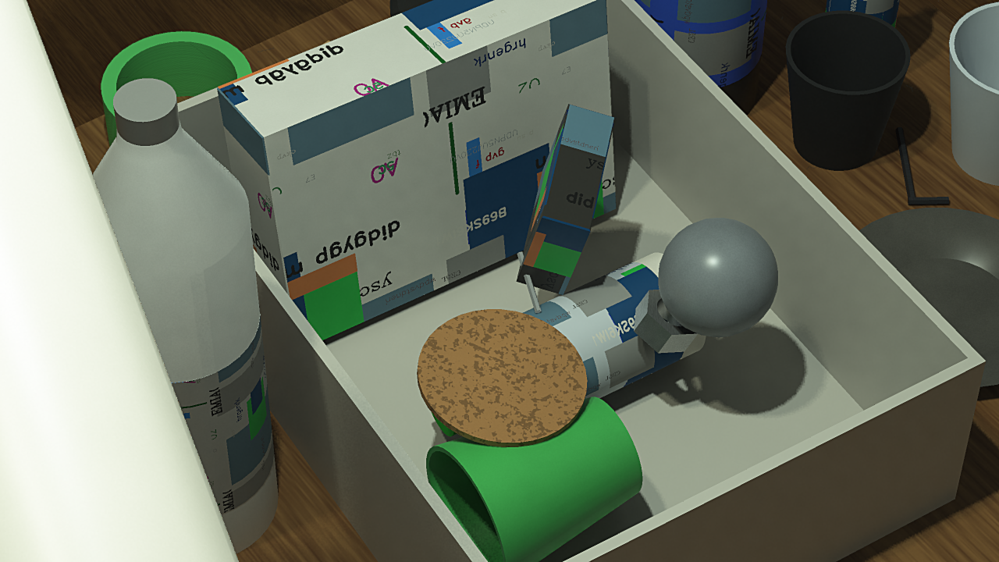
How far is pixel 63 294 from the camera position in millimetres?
676

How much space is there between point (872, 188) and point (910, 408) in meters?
0.294

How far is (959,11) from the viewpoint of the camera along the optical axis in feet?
8.860

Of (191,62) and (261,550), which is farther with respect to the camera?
(191,62)

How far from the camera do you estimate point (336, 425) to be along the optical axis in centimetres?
136.5

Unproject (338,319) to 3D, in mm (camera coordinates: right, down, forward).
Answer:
(-95, 23, 1493)

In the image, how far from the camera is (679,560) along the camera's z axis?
130.3 centimetres

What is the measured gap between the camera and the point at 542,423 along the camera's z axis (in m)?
1.357

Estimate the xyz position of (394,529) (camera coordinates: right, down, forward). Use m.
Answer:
(-0.056, 0.132, 1.348)

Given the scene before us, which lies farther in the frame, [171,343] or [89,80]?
[89,80]

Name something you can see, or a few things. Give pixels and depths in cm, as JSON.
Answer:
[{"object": "nut", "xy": [659, 328], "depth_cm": 141.2}, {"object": "cup", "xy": [844, 65], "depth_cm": 161.5}]

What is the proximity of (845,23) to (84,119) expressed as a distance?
1.180 metres

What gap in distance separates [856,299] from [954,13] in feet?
4.387

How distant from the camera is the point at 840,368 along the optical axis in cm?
147.4

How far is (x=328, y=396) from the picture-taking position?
1357mm

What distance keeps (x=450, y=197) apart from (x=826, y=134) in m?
0.254

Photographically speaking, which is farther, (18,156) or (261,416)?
(261,416)

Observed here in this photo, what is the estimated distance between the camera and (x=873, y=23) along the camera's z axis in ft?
5.212
